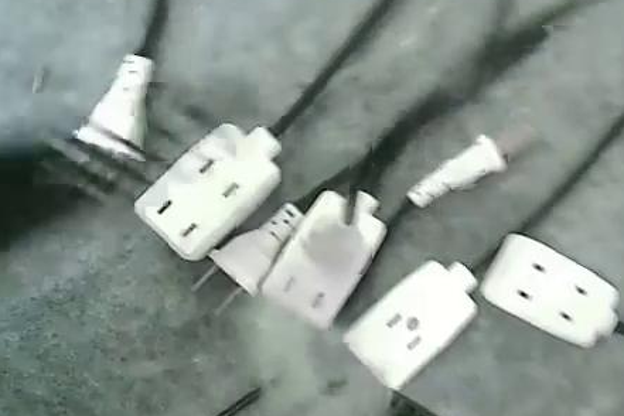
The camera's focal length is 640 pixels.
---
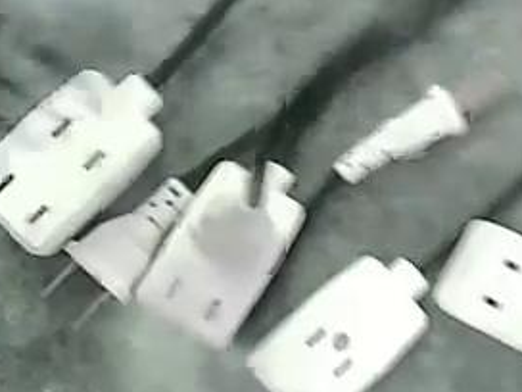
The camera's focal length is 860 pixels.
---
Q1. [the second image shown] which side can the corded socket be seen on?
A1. right

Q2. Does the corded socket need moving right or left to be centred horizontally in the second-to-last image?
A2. left

